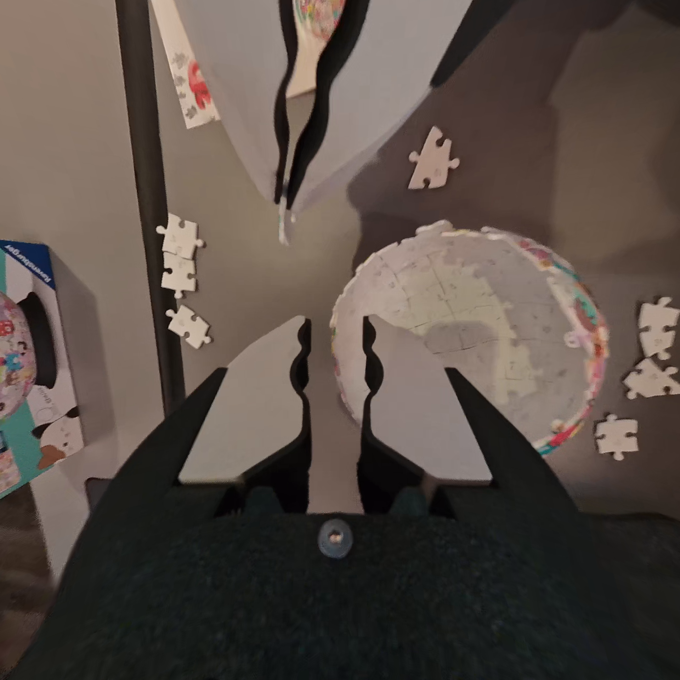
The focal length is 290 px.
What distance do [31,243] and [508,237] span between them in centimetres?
33.9

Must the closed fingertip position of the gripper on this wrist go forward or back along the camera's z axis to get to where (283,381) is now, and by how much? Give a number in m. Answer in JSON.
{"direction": "back", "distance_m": 0.055}

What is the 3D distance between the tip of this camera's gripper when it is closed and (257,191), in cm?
14.2

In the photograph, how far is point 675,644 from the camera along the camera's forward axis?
0.529 feet

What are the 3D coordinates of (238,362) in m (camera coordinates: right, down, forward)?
(-0.034, 0.007, 0.096)

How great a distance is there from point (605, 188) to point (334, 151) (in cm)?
22.0

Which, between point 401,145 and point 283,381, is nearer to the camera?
point 283,381

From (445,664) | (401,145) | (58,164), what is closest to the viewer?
(445,664)

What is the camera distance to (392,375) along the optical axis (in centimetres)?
9.0

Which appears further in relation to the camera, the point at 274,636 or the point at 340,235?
the point at 340,235

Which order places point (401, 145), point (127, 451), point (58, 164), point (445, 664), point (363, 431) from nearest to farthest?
point (445, 664) < point (363, 431) < point (401, 145) < point (58, 164) < point (127, 451)

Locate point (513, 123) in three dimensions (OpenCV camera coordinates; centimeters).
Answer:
(11.7, -14.7, 19.3)

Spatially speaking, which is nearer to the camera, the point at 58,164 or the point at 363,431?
the point at 363,431

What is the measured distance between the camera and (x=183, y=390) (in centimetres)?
25.9

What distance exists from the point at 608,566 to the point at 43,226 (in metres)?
0.506

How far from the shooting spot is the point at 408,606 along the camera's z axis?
4.2cm

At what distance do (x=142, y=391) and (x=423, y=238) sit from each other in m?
0.273

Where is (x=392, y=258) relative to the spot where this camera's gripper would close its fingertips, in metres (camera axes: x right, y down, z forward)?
(0.029, -0.032, 0.003)

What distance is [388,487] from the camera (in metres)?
0.073

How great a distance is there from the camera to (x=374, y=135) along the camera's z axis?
8.1cm

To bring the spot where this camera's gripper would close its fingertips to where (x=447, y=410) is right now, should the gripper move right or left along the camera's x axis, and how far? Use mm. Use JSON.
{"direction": "right", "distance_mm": 31}

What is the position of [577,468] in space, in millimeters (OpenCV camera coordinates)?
(199, 108, 239)

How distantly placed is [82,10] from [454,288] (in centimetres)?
32.4

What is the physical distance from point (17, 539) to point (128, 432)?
1.745 metres

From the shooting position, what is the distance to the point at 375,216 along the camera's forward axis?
0.701 feet

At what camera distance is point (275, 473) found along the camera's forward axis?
0.068 metres

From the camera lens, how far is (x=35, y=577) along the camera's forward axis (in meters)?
1.290
